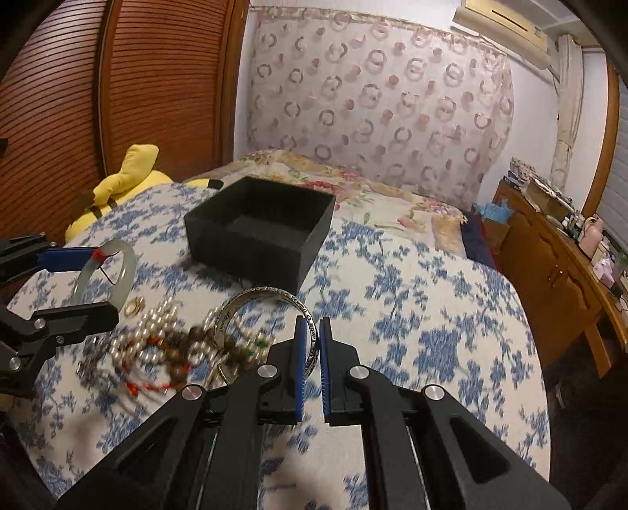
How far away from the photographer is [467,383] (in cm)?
16.9

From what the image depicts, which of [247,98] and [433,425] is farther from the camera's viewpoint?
[247,98]

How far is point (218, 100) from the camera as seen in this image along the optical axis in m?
1.015

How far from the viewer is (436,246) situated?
0.895 metres

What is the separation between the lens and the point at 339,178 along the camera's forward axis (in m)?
1.290

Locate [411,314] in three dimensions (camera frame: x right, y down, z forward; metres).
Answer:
(0.101, 0.051, 0.230)

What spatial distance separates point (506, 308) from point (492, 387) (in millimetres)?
137

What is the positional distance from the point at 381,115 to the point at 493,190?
1182 mm

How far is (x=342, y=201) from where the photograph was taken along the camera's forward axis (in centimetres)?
107.2

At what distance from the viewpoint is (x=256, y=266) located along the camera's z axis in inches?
8.65

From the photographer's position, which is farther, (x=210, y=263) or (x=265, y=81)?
(x=265, y=81)

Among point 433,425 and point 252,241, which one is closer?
point 433,425

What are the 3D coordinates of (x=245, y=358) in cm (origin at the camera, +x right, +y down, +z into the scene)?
(-4.8, 6.7, 16.0)

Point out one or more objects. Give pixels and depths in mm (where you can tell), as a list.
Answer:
- yellow plush toy [126,177]: 483 mm
- open black box [243,255]: 216 mm
- blue-flowered cover [412,314]: 230 mm
- engraved silver cuff bracelet [259,292]

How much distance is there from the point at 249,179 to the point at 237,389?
0.289 meters

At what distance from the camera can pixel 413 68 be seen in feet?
4.279

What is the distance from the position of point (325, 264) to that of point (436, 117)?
6.402 feet

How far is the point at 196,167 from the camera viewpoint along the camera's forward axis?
1.109 m
